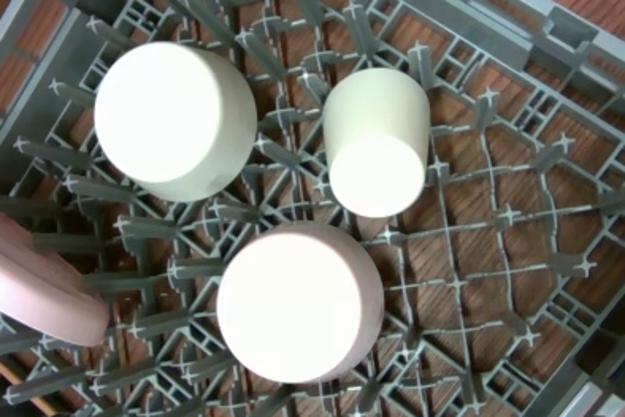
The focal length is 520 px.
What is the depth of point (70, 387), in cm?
46.3
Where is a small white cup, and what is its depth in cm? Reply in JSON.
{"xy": [176, 103], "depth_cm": 35.4}
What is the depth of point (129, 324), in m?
0.45
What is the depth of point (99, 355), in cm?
45.8
